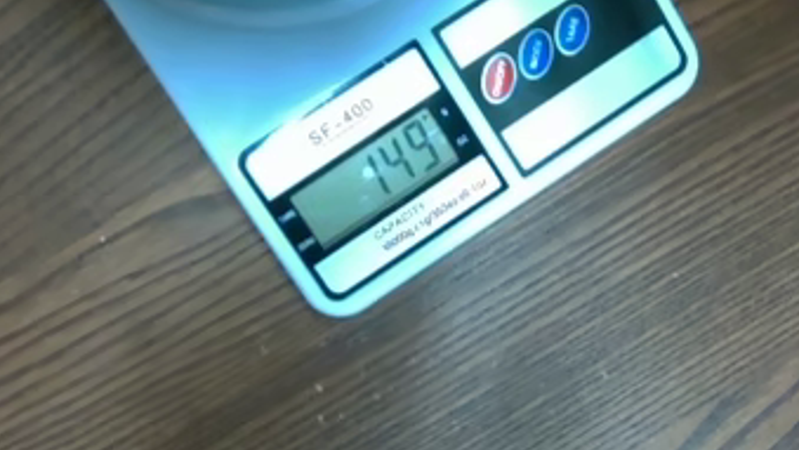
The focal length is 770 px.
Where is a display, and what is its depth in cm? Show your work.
Pixel: (397, 163)
Opposite edges: (308, 222), (443, 132)
Size in pixels = sqrt((443 - 308)^2 + (222 - 132)^2) = 162 px
Actual size ≈ 5.2 cm
Depth = focal length * actual size / size in pixels = 770 * 5.2 / 162 = 24.7 cm
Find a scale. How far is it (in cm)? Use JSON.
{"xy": [397, 104], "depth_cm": 24.3}
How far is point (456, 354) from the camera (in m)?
0.265
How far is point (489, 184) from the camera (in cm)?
25.0
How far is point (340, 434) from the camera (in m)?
0.263
